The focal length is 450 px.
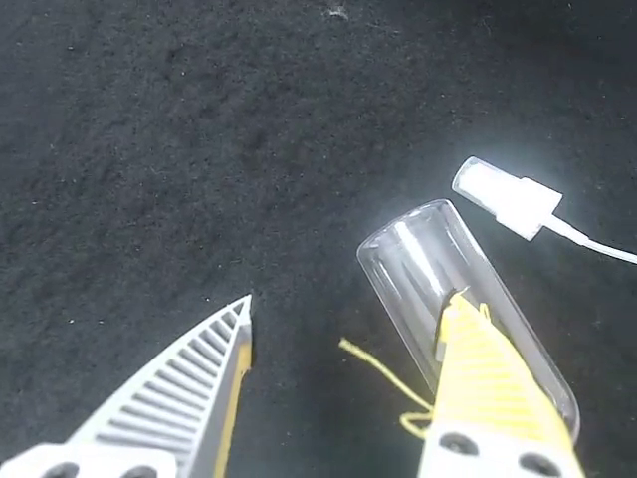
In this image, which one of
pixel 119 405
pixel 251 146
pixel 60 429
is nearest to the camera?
pixel 119 405

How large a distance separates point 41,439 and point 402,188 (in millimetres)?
173

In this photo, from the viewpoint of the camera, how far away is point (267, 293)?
18.4 centimetres

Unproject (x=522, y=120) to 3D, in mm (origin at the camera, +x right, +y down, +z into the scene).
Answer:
(112, -58, 235)

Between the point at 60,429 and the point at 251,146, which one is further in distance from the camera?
the point at 251,146

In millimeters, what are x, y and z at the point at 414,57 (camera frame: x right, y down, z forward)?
(58, -94, 243)

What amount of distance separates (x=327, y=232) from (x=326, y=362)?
0.06 meters

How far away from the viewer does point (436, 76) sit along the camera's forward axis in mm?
240

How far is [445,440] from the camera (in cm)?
7.8

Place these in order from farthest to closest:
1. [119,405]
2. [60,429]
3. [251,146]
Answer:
1. [251,146]
2. [60,429]
3. [119,405]

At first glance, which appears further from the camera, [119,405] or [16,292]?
[16,292]

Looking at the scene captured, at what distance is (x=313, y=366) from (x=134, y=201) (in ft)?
0.33

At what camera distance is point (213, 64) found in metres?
0.22

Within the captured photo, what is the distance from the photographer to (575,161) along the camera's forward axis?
0.23m

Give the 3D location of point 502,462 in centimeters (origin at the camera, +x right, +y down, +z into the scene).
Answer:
(3.1, 3.6, 7.2)

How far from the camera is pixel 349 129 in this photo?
0.22m

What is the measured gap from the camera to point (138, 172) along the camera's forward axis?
0.635ft

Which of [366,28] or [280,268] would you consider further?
[366,28]

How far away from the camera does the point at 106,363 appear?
168 millimetres

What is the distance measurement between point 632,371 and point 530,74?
0.516ft

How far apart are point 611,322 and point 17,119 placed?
271mm

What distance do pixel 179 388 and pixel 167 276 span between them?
97 mm

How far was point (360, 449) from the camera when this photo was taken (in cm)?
16.8
